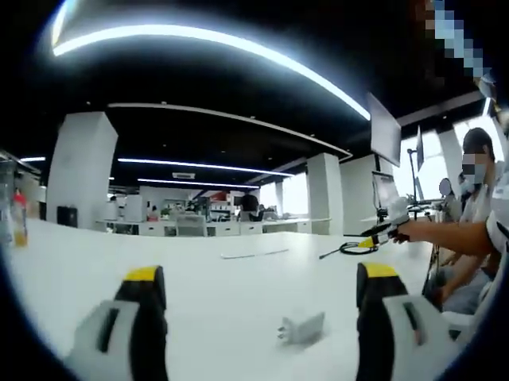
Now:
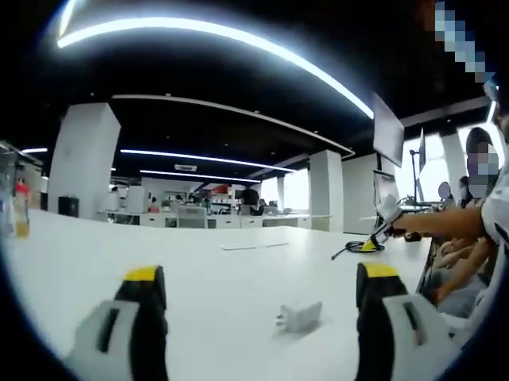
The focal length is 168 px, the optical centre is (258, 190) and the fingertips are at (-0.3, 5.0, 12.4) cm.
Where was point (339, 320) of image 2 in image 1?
[342, 329]
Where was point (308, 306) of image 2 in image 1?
[311, 318]
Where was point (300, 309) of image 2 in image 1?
[302, 321]
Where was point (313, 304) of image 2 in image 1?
[315, 315]
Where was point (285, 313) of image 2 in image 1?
[287, 325]
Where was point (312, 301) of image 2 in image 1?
[314, 312]
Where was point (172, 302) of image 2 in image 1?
[172, 304]
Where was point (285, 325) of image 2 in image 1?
[287, 337]
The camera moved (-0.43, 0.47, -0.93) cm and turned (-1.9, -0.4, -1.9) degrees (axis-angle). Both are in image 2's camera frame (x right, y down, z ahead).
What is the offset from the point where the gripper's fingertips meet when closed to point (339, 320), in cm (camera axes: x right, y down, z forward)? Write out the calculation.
Match in image 1: (342, 329)
Lens distortion: too large to triangulate
Depth ≈ 15.9 cm
Right of the camera ≈ 11.3 cm
Down from the camera ≈ 18.1 cm
Offset = (right, down, depth) − fingertips = (11.3, 18.1, 15.9) − (-0.3, 5.0, 12.4) = (11.6, 13.1, 3.5) cm
Between the fingers? no
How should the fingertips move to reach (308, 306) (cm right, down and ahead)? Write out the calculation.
Match in image 1: (311, 318)
Lens distortion: too large to triangulate
Depth ≈ 16.2 cm
Right of the camera ≈ 6.2 cm
Down from the camera ≈ 14.3 cm
Offset = (right, down, depth) − fingertips = (6.2, 14.3, 16.2) − (-0.3, 5.0, 12.4) = (6.5, 9.3, 3.8) cm
Between the fingers? no
